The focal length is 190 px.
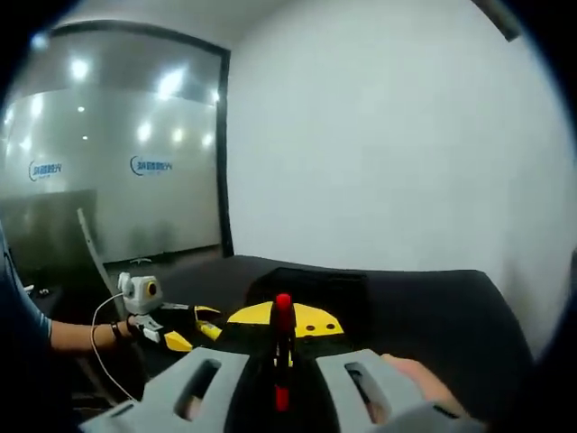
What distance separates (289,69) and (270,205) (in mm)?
708

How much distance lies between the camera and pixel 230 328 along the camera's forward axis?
0.069 meters

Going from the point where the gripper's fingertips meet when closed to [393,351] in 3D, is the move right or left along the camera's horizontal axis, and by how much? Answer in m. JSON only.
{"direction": "right", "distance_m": 0.160}

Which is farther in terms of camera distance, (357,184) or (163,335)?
(357,184)

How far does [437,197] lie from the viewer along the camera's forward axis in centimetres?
46.6

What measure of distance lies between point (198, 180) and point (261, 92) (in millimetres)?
603

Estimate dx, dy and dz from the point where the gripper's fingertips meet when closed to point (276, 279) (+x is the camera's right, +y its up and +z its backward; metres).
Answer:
(-0.035, -0.085, -0.277)

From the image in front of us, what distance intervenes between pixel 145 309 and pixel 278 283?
275 millimetres

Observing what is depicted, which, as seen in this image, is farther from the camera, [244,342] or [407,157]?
[407,157]

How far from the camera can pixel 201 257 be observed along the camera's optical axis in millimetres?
980

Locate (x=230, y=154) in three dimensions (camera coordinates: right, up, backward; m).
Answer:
(-0.336, 0.362, -1.058)

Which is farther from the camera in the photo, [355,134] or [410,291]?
[355,134]

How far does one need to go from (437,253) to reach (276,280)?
0.522 meters

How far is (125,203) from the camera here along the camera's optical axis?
0.657 meters

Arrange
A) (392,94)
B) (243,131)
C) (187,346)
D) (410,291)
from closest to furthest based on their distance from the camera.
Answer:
(187,346), (410,291), (392,94), (243,131)

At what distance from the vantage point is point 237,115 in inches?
39.61

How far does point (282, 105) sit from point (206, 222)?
0.742 m

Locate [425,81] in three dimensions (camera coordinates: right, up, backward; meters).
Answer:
(0.491, 0.477, -0.414)

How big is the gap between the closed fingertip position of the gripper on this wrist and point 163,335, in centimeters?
23.8

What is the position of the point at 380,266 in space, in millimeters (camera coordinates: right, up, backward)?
(332, -180, -602)

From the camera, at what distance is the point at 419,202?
508 mm

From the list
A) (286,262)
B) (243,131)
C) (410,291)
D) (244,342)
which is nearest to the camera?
(244,342)

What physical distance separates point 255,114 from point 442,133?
877mm

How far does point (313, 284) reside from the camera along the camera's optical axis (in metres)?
0.371

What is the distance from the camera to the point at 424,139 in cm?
47.0

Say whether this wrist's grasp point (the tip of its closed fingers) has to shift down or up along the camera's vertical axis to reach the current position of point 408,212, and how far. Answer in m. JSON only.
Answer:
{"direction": "up", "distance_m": 0.066}

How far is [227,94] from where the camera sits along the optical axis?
1067 mm
